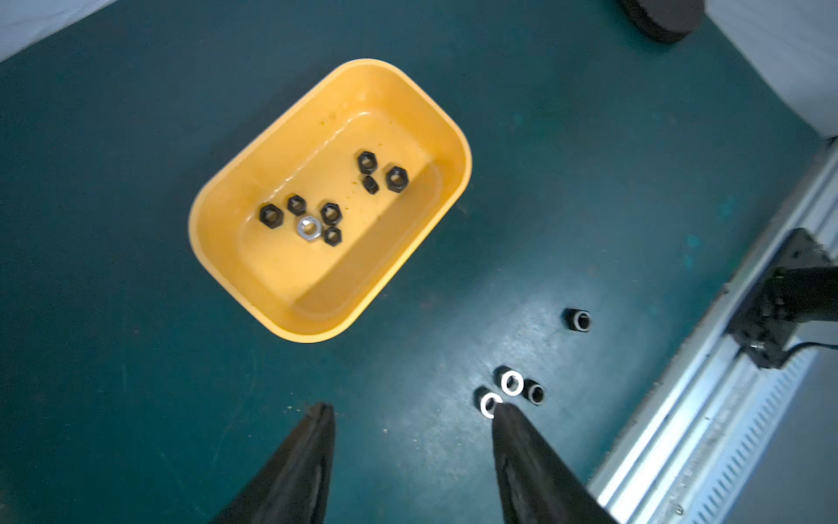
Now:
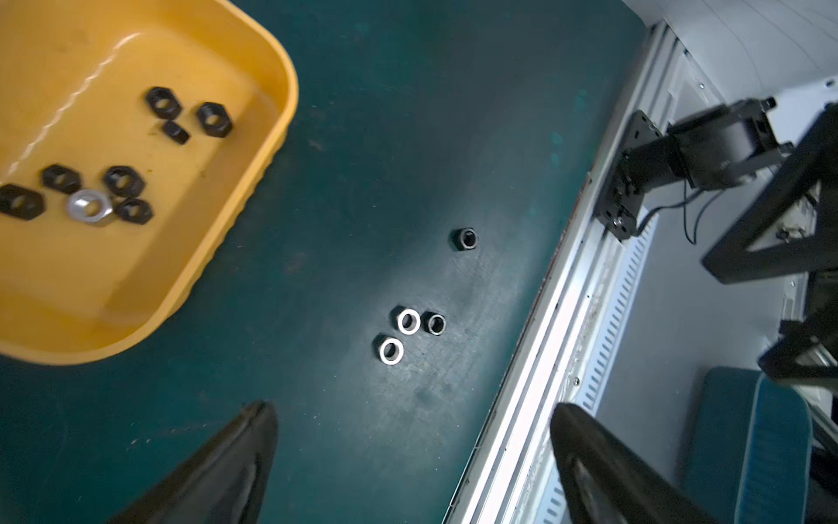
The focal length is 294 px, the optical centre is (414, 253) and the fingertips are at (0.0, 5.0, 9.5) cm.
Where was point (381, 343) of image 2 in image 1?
[483, 395]
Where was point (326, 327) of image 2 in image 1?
[440, 365]
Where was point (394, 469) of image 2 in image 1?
[470, 519]
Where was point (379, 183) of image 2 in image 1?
[508, 250]
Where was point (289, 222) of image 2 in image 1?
[430, 267]
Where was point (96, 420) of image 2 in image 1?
[272, 381]
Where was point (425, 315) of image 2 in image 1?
[527, 382]
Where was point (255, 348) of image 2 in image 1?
[384, 364]
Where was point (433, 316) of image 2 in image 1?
[534, 385]
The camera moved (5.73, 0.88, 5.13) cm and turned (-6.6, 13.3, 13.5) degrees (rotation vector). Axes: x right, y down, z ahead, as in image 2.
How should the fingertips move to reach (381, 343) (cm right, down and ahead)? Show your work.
Match in image 1: (483, 395)
Lens distortion: small
Corrected for the turn = (483, 395) rotated by (6.6, -13.3, -13.5) degrees = (437, 341)
Shift in x = 437 - 381 = 56 px
Pixels from centre = 437 - 414 = 23 px
Depth = (focal length · move right - pixels from centre · move ahead) / shift = (294 · 5.73 - 23 · 5.13) / 56 = (1684.62 - 117.99) / 56 = 1566.63 / 56 = 28.0 cm
Right of the camera ≈ -3.1 cm
Down from the camera ≈ 8.0 cm
Offset = (right, down, depth) - fingertips = (-3.1, 8.0, 28.0) - (0.0, 5.0, 9.5) = (-3.1, 3.0, 18.5) cm
Between the fingers? no
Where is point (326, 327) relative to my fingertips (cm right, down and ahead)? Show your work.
Match in image 1: (440, 365)
Lens distortion: small
Corrected for the turn = (440, 365) rotated by (6.6, -13.3, -13.5) degrees = (393, 327)
Shift in x = 393 - 326 = 67 px
Pixels from centre = 393 - 414 = -21 px
Depth = (focal length · move right - pixels from centre · move ahead) / shift = (294 · 5.73 - (-21) · 5.13) / 67 = (1684.62 - (-107.73)) / 67 = 1792.35 / 67 = 26.8 cm
Right of the camera ≈ -8.0 cm
Down from the camera ≈ 6.3 cm
Offset = (right, down, depth) - fingertips = (-8.0, 6.3, 26.8) - (0.0, 5.0, 9.5) = (-8.0, 1.3, 17.3) cm
Between the fingers? no
